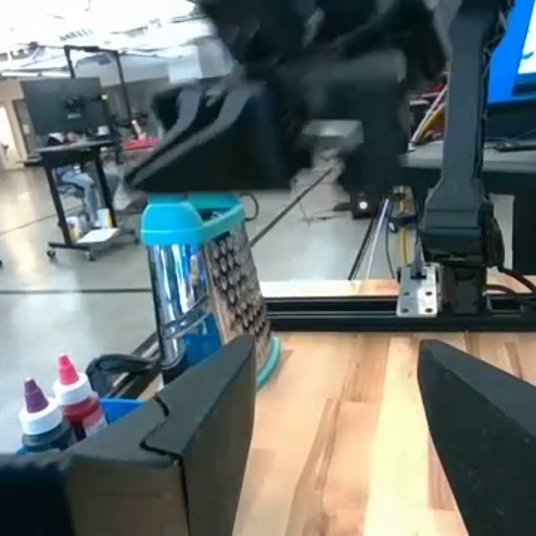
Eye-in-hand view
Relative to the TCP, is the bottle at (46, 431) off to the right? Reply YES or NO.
NO.

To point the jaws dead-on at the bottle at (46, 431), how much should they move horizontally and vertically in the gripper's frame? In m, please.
0.196 m to the left, 0.178 m down.

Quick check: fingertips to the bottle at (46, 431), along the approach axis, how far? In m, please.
~0.198 m.

